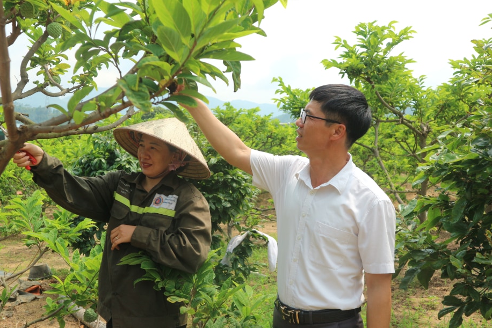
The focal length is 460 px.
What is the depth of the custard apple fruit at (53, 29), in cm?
190.1
